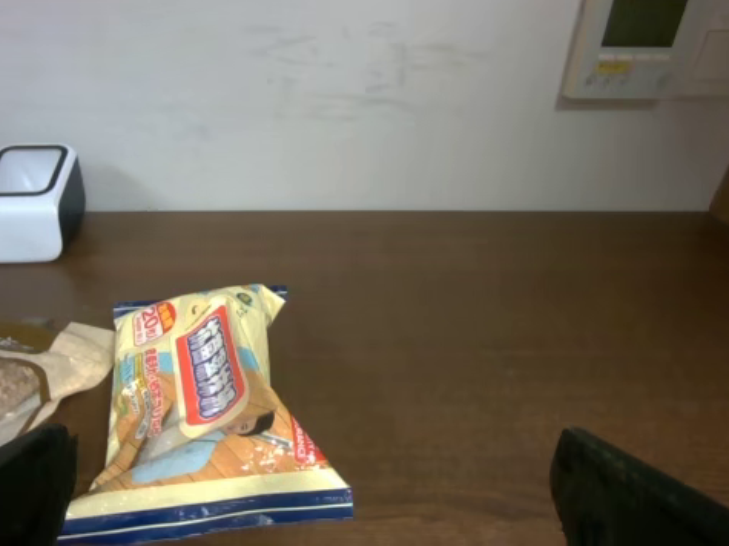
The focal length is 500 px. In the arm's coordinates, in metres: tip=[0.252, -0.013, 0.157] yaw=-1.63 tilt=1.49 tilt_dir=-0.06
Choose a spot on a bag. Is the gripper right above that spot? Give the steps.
Bag: pixel (215, 467)
Going straight down, the gripper lands: below the picture
Error right in the picture: about -0.045 m
Error up in the picture: about 0.093 m
Picture right, in the arm's axes = (cos(yaw), sin(yaw)) = (cos(-1.63), sin(-1.63)) = (-0.059, -0.998)
Picture up, in the arm's axes = (-sin(yaw), cos(yaw)) = (0.998, -0.059)
Move = error right * picture right + error up * picture up = -0.045 * (-0.059, -0.998) + 0.093 * (0.998, -0.059) = (0.095, 0.039) m
Goal = tip + move = (0.252, -0.013) + (0.095, 0.039) = (0.347, 0.026) m
Distance to move = sqrt(0.095^2 + 0.039^2) = 0.103 m
Lined up (within 0.02 m)? 0.103 >= 0.02, so no
